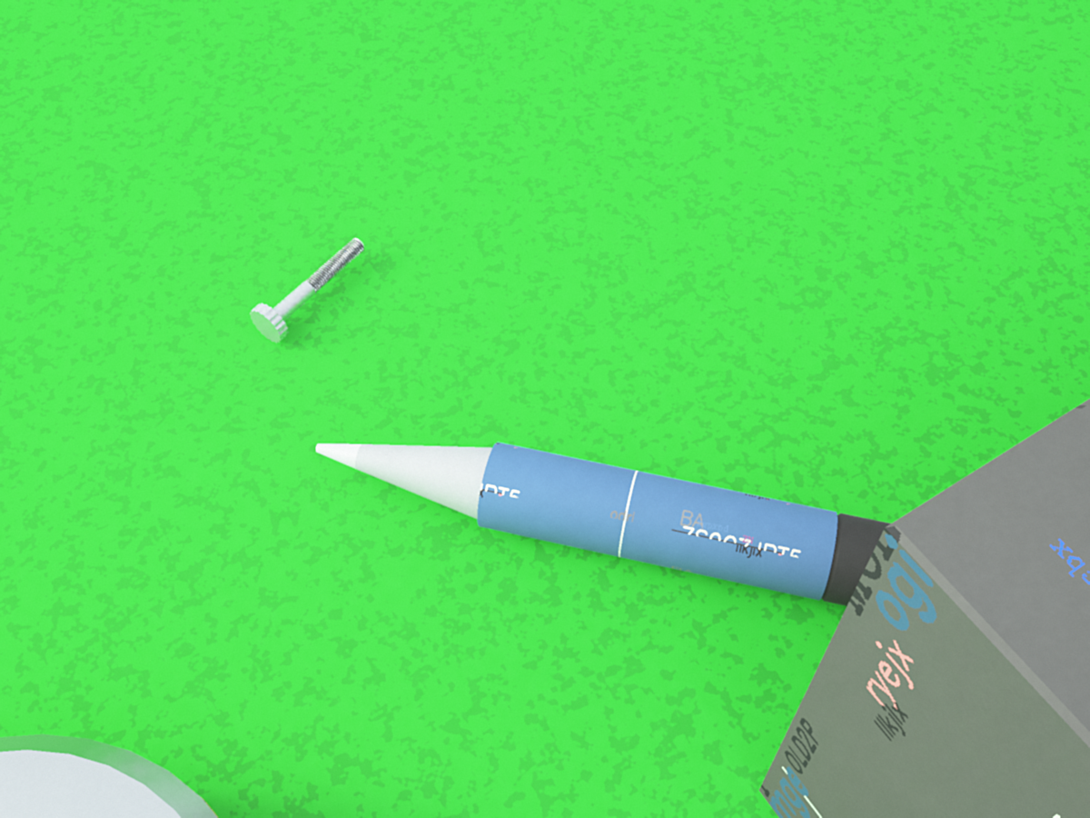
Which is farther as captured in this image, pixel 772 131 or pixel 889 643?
pixel 772 131

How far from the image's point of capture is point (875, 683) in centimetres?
15.4

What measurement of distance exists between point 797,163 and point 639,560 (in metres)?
0.131

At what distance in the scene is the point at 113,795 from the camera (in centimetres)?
17.8

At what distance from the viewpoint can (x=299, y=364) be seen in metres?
0.270

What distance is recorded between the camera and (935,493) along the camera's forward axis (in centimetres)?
25.0

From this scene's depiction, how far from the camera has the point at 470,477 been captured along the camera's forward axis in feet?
0.769

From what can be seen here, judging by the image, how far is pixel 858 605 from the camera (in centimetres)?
14.8

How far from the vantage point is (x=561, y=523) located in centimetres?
23.1

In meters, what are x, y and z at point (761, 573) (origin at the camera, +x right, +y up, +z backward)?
(0.042, -0.032, -0.226)

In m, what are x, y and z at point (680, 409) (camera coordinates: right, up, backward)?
(0.031, 0.000, -0.263)

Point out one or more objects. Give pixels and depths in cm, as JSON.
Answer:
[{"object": "bolt", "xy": [302, 294], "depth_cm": 27.4}]

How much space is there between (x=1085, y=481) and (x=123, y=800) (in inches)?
5.63

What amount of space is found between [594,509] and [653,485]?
0.50 inches

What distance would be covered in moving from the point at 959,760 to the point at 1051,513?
3.3 cm

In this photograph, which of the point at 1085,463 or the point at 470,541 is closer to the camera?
the point at 1085,463

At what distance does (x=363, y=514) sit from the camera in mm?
247

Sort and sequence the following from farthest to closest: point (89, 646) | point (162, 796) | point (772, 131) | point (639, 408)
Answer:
point (772, 131), point (639, 408), point (89, 646), point (162, 796)
